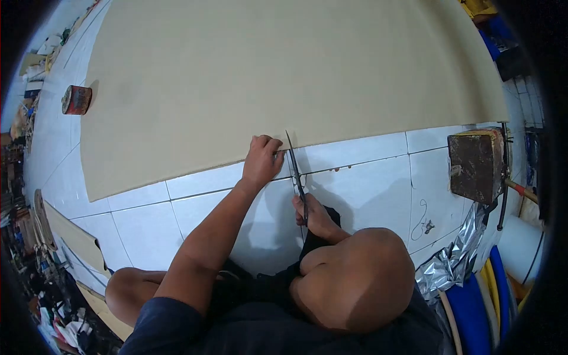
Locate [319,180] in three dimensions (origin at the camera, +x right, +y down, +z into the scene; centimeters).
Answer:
(12.9, 0.4, 49.6)

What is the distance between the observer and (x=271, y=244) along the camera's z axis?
535mm

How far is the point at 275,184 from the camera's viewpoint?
50.5 cm

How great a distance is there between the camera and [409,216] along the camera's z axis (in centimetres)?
50.1

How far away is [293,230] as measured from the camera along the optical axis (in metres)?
0.52

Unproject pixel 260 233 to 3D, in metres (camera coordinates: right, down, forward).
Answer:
(-0.039, 0.163, 0.530)

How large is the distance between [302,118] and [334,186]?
0.687 ft

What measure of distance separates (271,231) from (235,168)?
217 mm

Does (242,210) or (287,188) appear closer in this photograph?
(242,210)

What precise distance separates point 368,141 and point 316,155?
163 millimetres

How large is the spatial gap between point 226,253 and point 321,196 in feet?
1.00

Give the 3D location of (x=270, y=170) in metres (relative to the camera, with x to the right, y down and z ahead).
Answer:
(-0.007, -0.020, 0.423)

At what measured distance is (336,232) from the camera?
386 millimetres

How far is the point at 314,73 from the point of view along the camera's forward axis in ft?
1.33

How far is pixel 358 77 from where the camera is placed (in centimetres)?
38.9

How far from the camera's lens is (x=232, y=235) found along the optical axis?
0.34 metres

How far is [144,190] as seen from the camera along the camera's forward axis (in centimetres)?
52.1

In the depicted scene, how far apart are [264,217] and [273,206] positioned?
0.142ft

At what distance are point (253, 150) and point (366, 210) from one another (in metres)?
0.38
